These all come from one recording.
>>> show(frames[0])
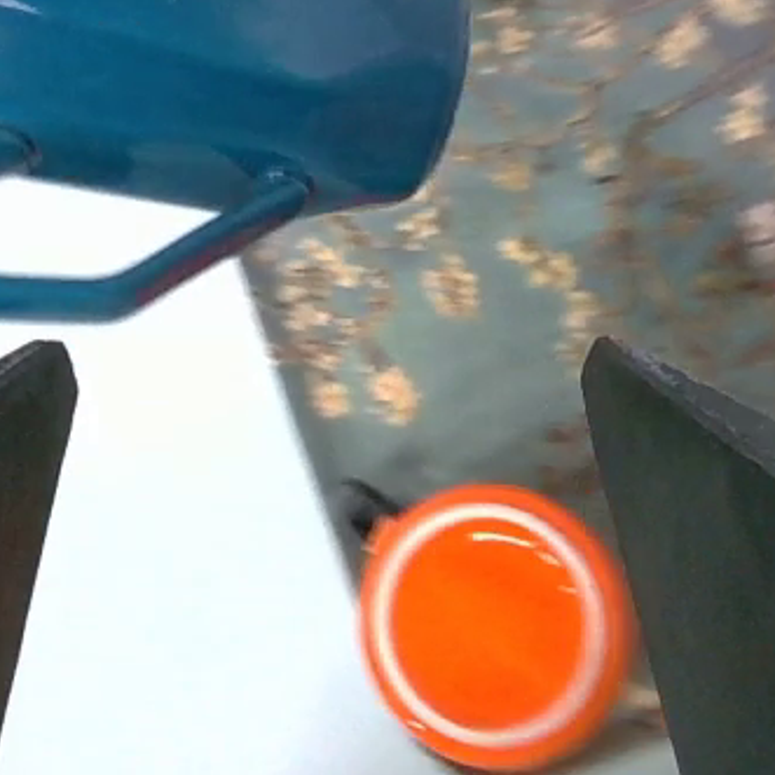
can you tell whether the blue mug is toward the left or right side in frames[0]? left
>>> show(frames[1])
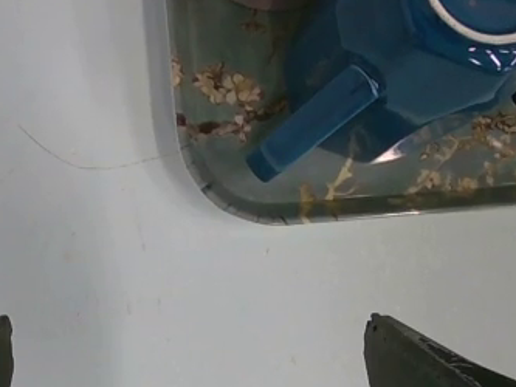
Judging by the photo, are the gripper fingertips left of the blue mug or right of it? left
